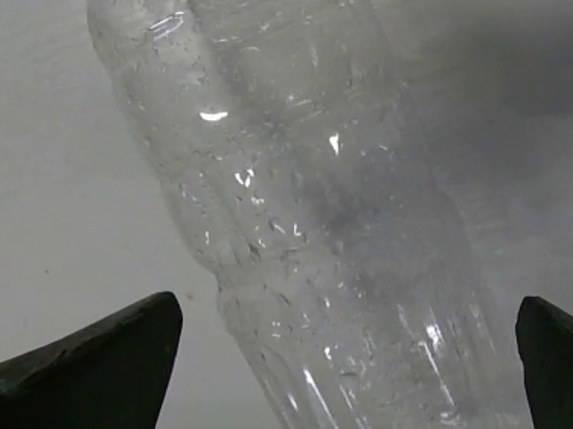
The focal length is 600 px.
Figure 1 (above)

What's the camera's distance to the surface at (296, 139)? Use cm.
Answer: Approx. 16.6 cm
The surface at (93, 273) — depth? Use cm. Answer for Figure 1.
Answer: Approx. 23.4 cm
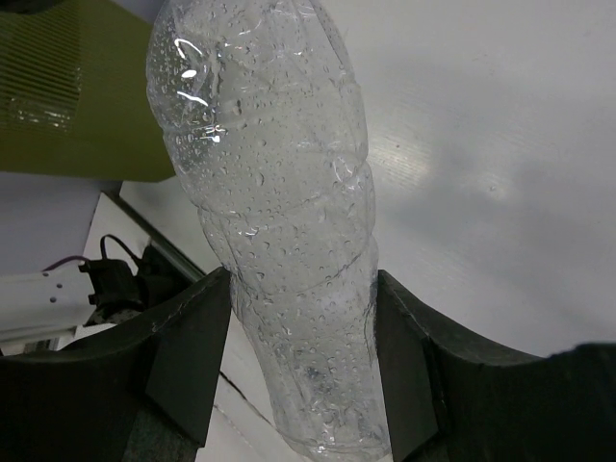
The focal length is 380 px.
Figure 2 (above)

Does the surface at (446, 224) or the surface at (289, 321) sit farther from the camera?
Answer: The surface at (446, 224)
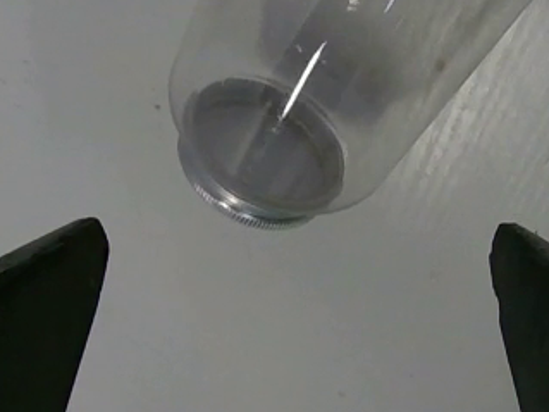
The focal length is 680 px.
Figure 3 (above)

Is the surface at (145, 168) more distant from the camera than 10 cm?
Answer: Yep
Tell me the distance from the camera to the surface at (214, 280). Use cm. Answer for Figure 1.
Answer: Approx. 21.6 cm
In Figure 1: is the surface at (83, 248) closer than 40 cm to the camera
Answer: Yep
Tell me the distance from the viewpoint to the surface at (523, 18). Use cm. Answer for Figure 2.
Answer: Approx. 34.2 cm
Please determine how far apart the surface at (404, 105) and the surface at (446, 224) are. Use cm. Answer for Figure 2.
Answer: Approx. 13.6 cm
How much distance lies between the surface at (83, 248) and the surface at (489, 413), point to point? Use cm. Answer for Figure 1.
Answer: Approx. 15.5 cm
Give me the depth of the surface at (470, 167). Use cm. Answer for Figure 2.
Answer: Approx. 36.5 cm
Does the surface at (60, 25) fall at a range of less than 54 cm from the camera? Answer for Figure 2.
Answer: Yep
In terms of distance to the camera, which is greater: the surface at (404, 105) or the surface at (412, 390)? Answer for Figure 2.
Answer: The surface at (404, 105)
